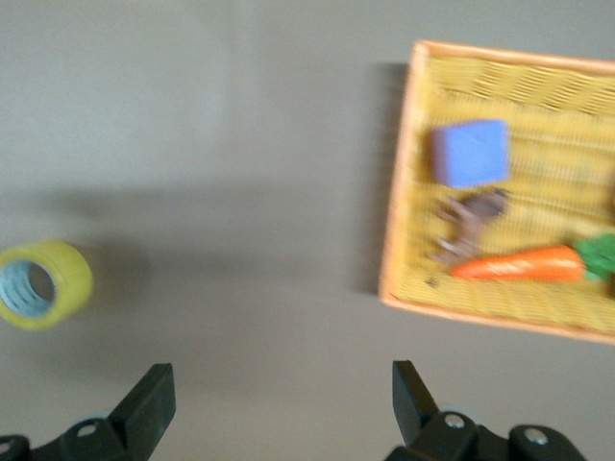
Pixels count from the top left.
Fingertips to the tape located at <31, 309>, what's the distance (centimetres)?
That's about 44.3 centimetres.
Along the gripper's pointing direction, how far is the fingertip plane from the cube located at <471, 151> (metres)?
0.238 metres in the pointing direction.
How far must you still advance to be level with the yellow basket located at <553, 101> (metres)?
0.274 metres along the approach axis.
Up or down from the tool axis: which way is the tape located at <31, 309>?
To aim directly at the tape located at <31, 309>, the end effector must shift, in its own frame, down.
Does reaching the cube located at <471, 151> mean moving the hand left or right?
Right, that's it.
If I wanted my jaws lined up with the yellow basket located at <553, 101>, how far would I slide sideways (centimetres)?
29.0 centimetres to the right to line up with the yellow basket located at <553, 101>.
